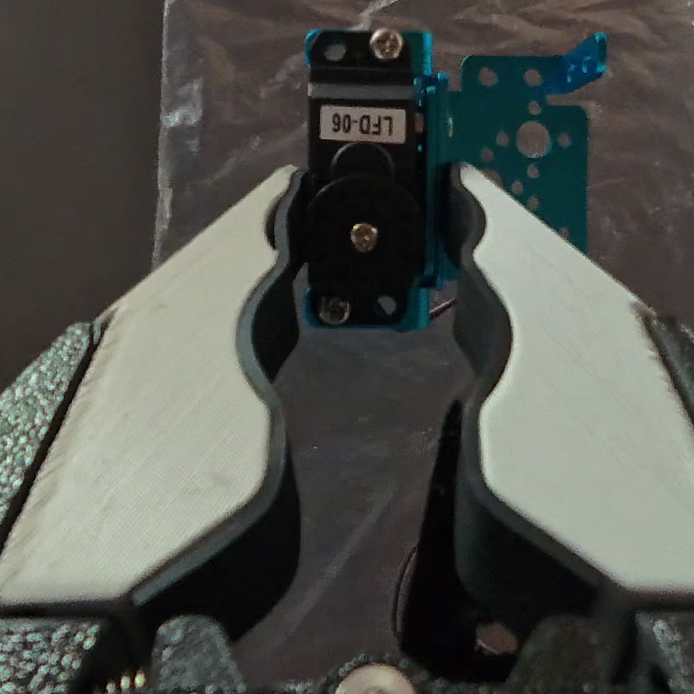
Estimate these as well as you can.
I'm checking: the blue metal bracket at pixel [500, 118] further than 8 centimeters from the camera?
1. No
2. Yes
2
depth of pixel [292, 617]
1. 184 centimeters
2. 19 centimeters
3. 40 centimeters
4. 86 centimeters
2
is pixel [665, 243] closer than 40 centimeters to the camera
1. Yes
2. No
1
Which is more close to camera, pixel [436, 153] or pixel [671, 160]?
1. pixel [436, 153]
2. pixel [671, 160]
1
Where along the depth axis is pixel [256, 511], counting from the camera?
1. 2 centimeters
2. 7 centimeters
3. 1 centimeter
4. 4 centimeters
2
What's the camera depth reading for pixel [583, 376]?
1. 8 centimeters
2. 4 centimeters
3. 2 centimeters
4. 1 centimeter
1
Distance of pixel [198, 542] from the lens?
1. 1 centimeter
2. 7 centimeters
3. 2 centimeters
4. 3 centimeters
2
